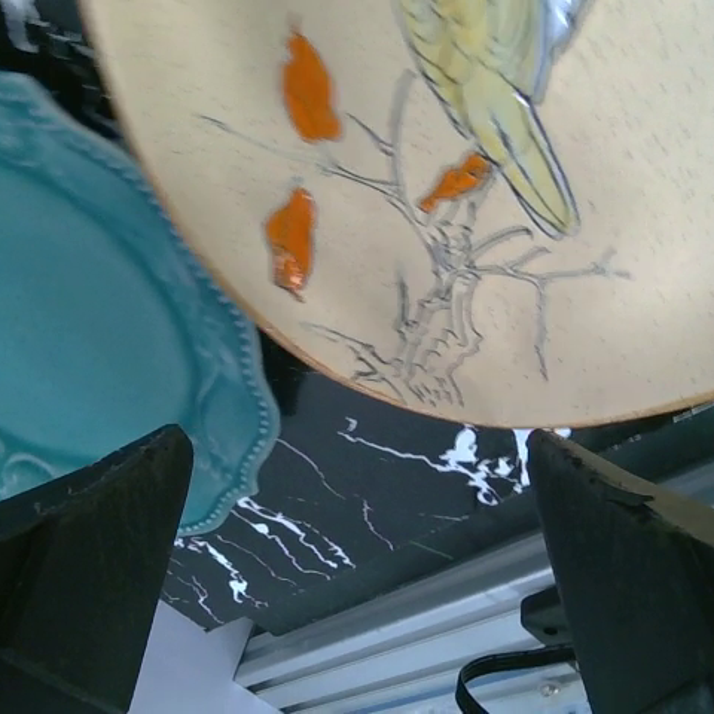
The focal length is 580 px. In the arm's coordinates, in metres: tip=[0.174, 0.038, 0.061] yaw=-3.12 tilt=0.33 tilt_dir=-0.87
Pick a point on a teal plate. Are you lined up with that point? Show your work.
Teal plate: pixel (61, 330)
Where the gripper would land: (385, 366)
Error right in the image ≈ -0.125 m
Error up in the image ≈ -0.013 m, ignoring height (the point only appears above the landing spot because of the viewpoint)
Image right, in the arm's axes = (cos(yaw), sin(yaw)) = (cos(-3.12), sin(-3.12)) = (-1.000, -0.022)
Image up, in the arm's axes = (-sin(yaw), cos(yaw)) = (0.022, -1.000)
Move = error right · image right + error up · image up = -0.125 · (-1.000, -0.022) + (-0.013) · (0.022, -1.000) = (0.125, 0.016) m
Goal = tip + move = (0.174, 0.038) + (0.125, 0.016) = (0.299, 0.054) m
Distance to move = √(0.125² + 0.016²) = 0.126 m
Lined up (within 0.02 m)? 0.126 ≥ 0.02, so no
